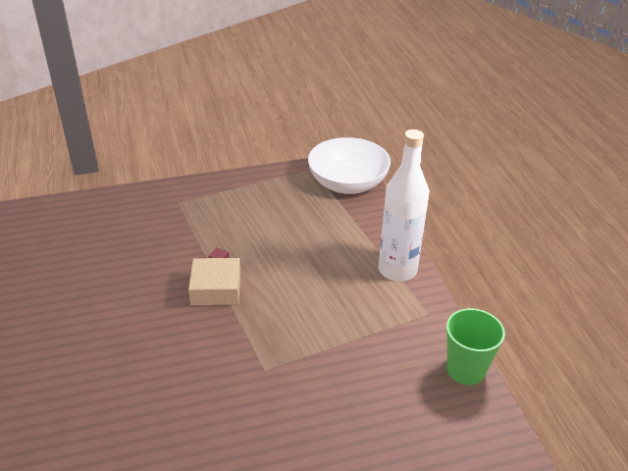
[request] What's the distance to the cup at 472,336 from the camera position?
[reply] 3.9 feet
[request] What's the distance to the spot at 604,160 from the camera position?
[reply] 10.2 feet
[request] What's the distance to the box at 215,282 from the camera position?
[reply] 4.2 feet
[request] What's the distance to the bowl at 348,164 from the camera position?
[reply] 5.3 feet
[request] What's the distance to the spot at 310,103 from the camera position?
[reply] 11.3 feet
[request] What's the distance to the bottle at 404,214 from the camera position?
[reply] 4.1 feet
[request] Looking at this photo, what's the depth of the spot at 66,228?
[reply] 4.8 feet
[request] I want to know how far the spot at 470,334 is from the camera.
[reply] 3.9 feet
